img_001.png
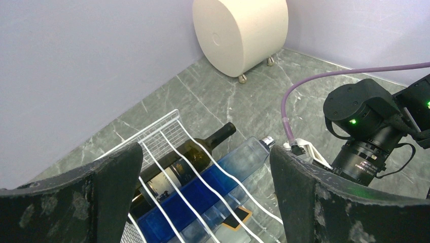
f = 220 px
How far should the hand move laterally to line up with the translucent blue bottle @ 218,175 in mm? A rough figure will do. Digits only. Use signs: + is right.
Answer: +12
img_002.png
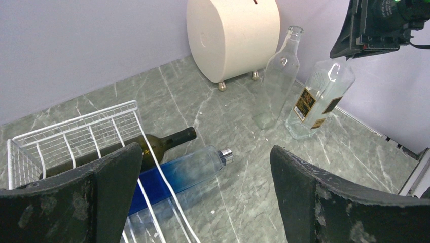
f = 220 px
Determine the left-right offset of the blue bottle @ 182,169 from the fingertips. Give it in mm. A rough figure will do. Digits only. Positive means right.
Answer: -53
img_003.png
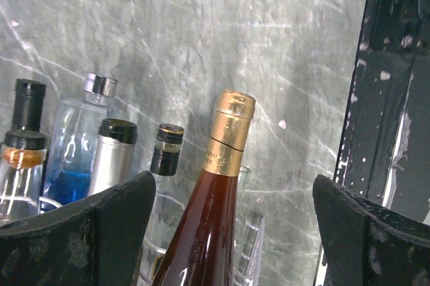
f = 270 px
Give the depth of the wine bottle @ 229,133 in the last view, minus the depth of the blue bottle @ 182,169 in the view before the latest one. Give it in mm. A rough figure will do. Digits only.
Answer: -203
